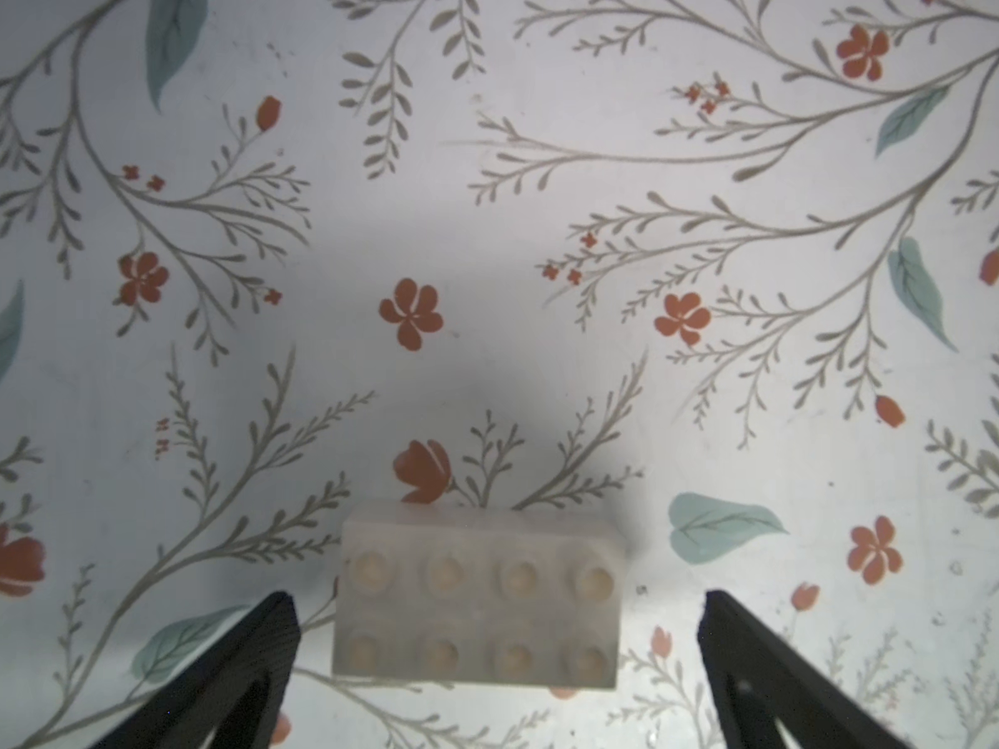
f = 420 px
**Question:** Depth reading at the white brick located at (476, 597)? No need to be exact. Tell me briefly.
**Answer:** About 9 centimeters.

